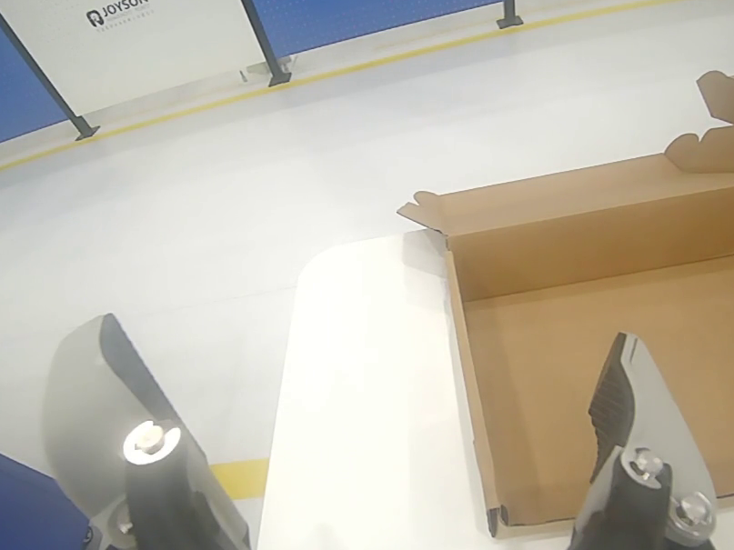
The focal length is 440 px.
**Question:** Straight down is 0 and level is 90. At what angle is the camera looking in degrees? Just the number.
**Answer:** 48

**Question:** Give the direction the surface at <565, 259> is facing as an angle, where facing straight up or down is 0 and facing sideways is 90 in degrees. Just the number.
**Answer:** 71

